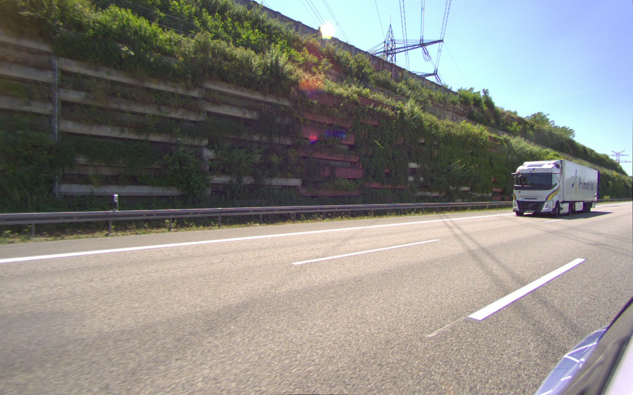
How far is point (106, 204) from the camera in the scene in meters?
14.4

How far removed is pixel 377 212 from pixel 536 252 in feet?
47.3

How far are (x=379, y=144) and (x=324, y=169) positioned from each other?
6.77m

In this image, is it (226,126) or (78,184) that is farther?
(226,126)

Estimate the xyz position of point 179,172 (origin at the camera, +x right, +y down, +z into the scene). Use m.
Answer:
(-6.21, -0.95, 15.33)

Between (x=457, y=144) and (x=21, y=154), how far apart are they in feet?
114

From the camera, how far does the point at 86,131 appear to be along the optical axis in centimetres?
1358

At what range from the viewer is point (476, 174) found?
35.2 m

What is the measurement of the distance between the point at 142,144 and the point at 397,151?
19.5 m

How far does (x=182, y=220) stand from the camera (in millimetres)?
14035

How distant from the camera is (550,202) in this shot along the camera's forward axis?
22074mm

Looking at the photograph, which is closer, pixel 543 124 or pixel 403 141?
pixel 403 141

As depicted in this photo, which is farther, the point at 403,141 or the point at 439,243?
the point at 403,141

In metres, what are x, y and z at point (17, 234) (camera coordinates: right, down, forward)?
(-9.50, 1.28, 10.54)

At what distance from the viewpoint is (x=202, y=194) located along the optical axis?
1508cm

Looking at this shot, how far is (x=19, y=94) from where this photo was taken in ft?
40.0

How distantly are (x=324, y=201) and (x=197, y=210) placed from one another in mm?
9689

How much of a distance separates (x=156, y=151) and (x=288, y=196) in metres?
7.47

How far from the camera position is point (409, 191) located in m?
27.6

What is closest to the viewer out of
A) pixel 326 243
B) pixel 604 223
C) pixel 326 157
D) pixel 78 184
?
pixel 326 243

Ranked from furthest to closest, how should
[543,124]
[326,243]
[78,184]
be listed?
[543,124], [78,184], [326,243]

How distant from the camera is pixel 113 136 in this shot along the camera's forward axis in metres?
14.4

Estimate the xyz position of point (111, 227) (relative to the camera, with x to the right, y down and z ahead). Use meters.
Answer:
(-7.60, 1.22, 12.40)
